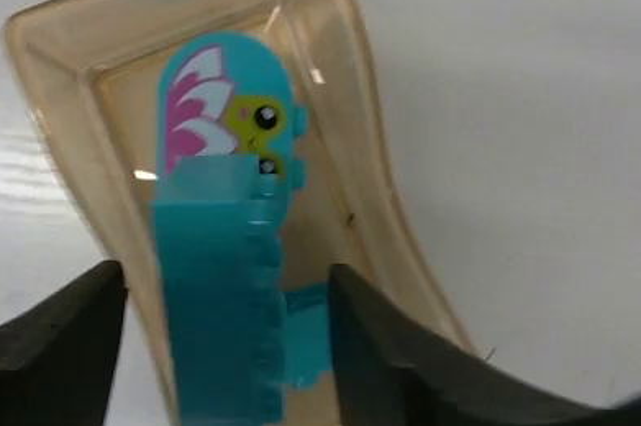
Along the gripper's forward direction, how far do the fingertips have left to the tan container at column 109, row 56? Give it in centimeters.
9.0 cm.
How far left or right of the fingertips is the tan container? Give it in centimeters.
Left 4.1 cm.
